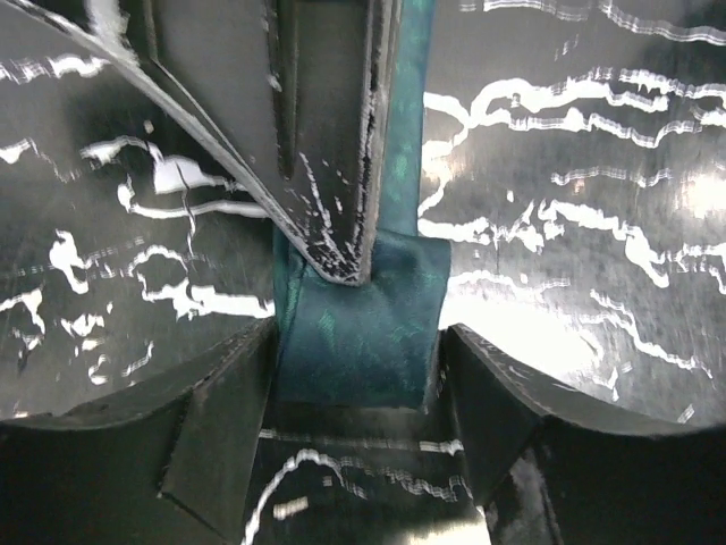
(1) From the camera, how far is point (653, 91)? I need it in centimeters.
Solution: 18.0 cm
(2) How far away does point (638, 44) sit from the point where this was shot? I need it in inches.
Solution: 7.3 in
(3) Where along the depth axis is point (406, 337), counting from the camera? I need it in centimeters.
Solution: 12.4 cm
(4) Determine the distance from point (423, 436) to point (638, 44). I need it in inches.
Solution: 7.2 in
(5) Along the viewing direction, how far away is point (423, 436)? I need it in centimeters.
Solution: 14.8 cm
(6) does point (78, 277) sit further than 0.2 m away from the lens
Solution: No
